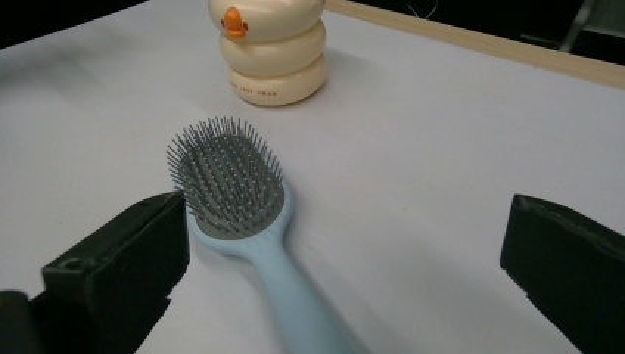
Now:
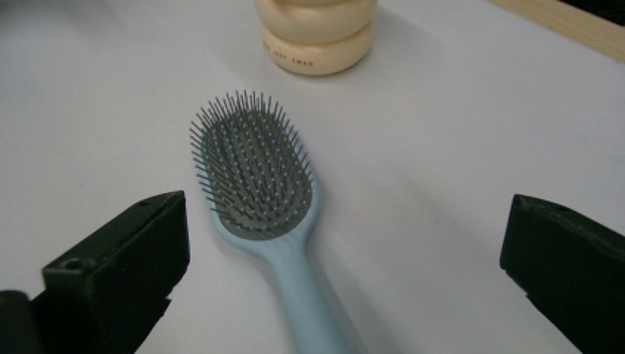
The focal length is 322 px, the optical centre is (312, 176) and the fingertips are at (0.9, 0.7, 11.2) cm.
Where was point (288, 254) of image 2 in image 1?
[267, 248]
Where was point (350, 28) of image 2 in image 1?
[305, 60]
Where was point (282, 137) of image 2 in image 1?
[255, 151]
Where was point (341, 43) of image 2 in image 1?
[299, 74]
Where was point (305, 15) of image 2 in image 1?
[264, 51]
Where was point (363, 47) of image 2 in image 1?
[320, 77]
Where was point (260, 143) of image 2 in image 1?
[234, 158]
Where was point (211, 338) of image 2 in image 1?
[197, 342]
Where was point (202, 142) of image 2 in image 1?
[179, 163]
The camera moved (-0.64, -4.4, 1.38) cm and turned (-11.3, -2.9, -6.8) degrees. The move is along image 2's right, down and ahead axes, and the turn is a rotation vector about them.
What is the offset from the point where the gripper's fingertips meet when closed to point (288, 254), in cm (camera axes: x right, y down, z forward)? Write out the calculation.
In image 1: (267, 248)
Lens distortion: small
Without the rotation = (267, 248) rotated by (11.3, 2.9, 6.8) degrees = (280, 179)
Shift in y = 179 - 254 = -75 px
Pixels from centre = 179 - 176 = 3 px
Depth = (focal length * move down - pixels from centre * move ahead) / shift = (322 * (-4.4) - 3 * 1.38) / (-75) = (-1416.8 - 4.14) / (-75) = -1420.94 / (-75) = 18.9 cm
Right of the camera = (x - centre x) * depth / focal length = (288 - 312) * 18.9 / 322 = -1.4 cm
Down from the camera = (y - centre y) * depth / focal length = (254 - 176) * 18.9 / 322 = 4.6 cm
Offset = (right, down, depth) - fingertips = (-1.4, 4.6, 18.9) - (0.9, 0.7, 11.2) = (-2.3, 3.9, 7.7) cm
If I closed now, would that point be between the fingertips? no
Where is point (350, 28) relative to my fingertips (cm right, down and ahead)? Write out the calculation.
In image 1: (305, 60)
Lens distortion: small
Without the rotation = (305, 60) rotated by (11.3, 2.9, 6.8) degrees = (341, -17)
Shift in y = -17 - 28 = -45 px
Pixels from centre = -17 - 176 = -193 px
Depth = (focal length * move down - pixels from centre * move ahead) / shift = (322 * (-4.4) - (-193) * 1.38) / (-45) = (-1416.8 - (-266.34)) / (-45) = -1150.46 / (-45) = 25.6 cm
Right of the camera = (x - centre x) * depth / focal length = (350 - 312) * 25.6 / 322 = 3.0 cm
Down from the camera = (y - centre y) * depth / focal length = (28 - 176) * 25.6 / 322 = -11.8 cm
Offset = (right, down, depth) - fingertips = (3.0, -11.8, 25.6) - (0.9, 0.7, 11.2) = (2.1, -12.5, 14.4) cm
If I closed now, would that point be between the fingertips? no
